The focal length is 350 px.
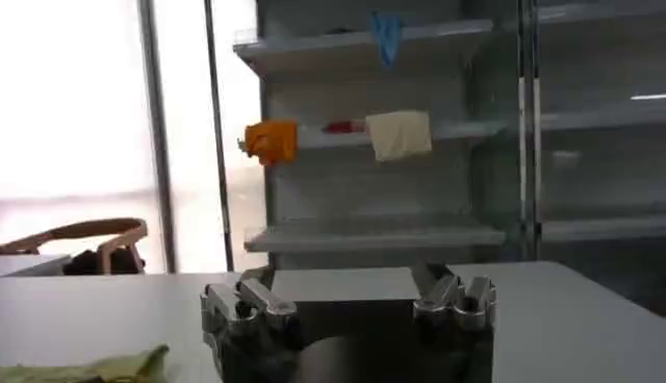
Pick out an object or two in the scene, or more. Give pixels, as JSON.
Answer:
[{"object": "green shirt", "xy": [95, 366]}]

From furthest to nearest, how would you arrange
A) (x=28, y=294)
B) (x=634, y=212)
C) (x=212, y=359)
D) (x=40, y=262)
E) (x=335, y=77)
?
(x=335, y=77) → (x=634, y=212) → (x=40, y=262) → (x=28, y=294) → (x=212, y=359)

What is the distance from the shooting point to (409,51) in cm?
127.4

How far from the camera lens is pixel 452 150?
1.480 meters

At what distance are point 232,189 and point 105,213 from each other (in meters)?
0.831

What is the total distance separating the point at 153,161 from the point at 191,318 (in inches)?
66.92

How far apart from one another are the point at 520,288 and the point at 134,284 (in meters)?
0.680

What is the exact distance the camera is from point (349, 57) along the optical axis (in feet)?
4.340

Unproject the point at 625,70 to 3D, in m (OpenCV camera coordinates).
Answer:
(0.935, -0.413, 1.105)

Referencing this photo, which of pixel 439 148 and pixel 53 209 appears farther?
pixel 53 209

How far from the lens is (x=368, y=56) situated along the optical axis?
1.317 m

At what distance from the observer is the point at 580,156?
1227mm

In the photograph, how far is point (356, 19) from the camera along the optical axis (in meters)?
1.526

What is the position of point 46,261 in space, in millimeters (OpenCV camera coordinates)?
(-764, 167, 896)

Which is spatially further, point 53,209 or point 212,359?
point 53,209

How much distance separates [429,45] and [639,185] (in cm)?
90.9

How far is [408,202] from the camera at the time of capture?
1527mm

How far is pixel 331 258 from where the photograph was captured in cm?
155.5
